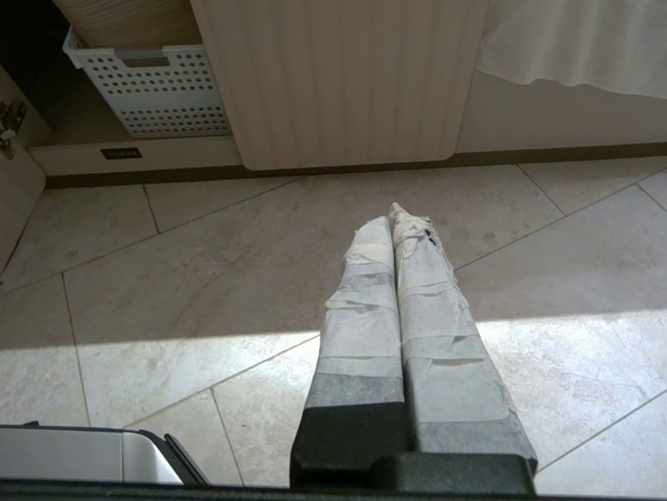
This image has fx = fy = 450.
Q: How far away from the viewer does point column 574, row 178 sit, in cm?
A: 89.9cm.
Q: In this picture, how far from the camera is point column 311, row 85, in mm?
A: 730mm.
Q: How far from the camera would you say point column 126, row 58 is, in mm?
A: 759mm.
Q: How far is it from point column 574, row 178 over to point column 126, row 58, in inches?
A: 34.6in.
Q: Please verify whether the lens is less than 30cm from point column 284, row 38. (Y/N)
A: N.
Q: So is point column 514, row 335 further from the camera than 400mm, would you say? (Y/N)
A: Y.
